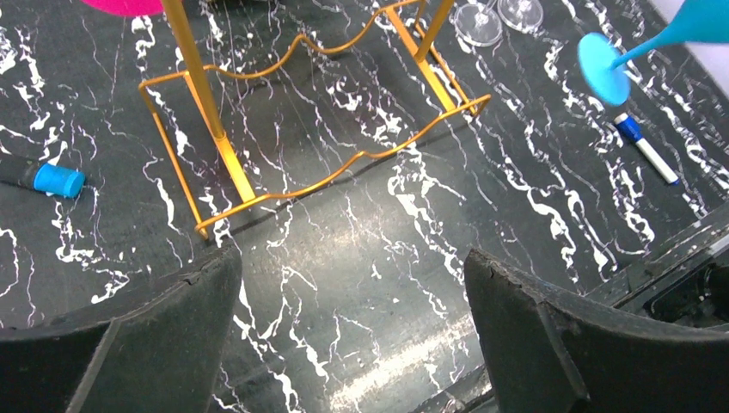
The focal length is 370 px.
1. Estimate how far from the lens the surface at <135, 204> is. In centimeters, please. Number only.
36.2
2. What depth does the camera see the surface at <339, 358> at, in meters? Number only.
0.354
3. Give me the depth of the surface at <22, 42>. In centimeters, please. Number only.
39.0
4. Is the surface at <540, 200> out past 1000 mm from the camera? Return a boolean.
false
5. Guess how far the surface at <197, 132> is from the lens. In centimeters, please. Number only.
39.3
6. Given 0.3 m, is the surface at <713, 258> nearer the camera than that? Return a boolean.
false
